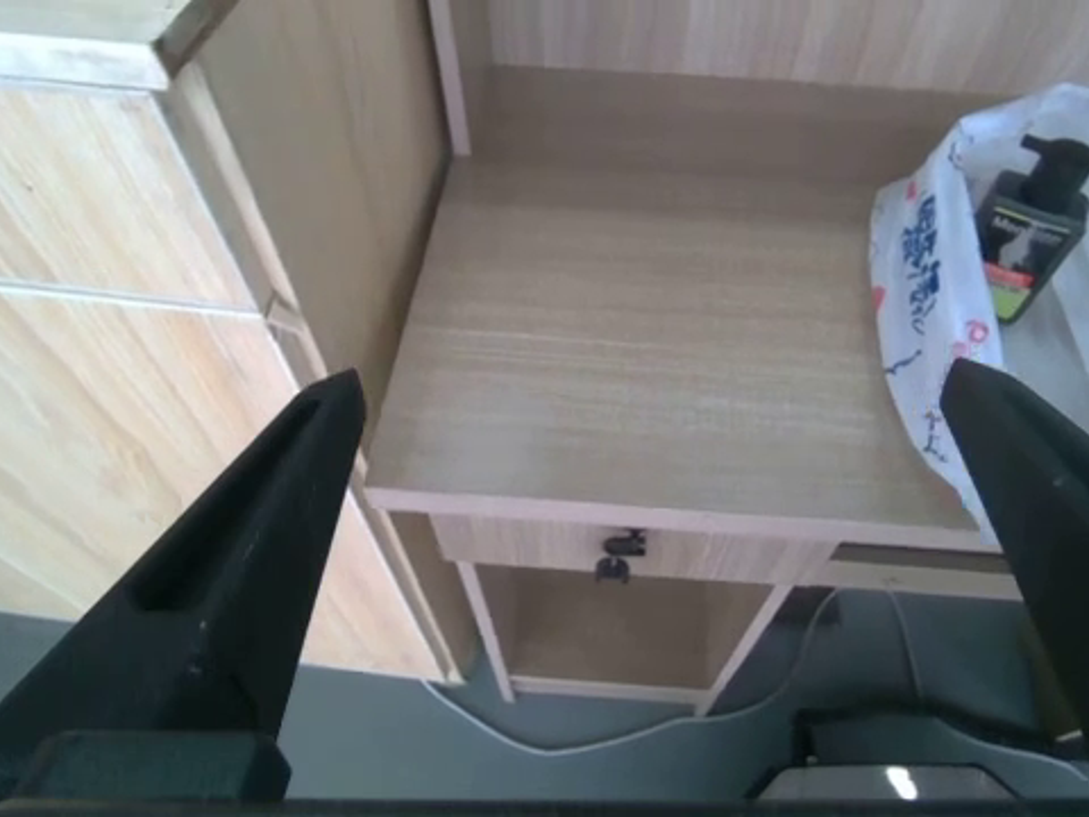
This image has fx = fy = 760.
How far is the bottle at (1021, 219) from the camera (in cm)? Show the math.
Actual size ≈ 6.4 cm
Endpoints: (987, 197), (1069, 250)
Apparent size = √((1069 − 987)² + (250 − 197)²) = 98 px
Distance from the camera = focal length × actual size ÷ apparent size = 760 × 6.4 ÷ 98 = 49.6 cm
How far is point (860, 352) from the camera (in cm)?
53.6
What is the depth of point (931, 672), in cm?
111.6
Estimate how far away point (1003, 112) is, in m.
0.549
